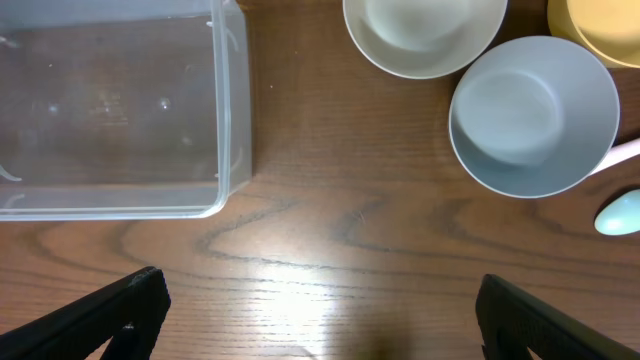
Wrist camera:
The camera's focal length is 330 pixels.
**Would the container @ (125, 101) be on the right or left hand side of a person looking over the camera's shoulder?**
left

**From which side should air be blown at the yellow bowl @ (596, 23) to move it toward the photo's middle, left or right?**
right

**To centre the container @ (125, 101) by extending the frame, which side should I extend, left or right?**
left

**Is a leftward sweep from the image centre the one that risks meeting the yellow bowl @ (596, 23)?**
no

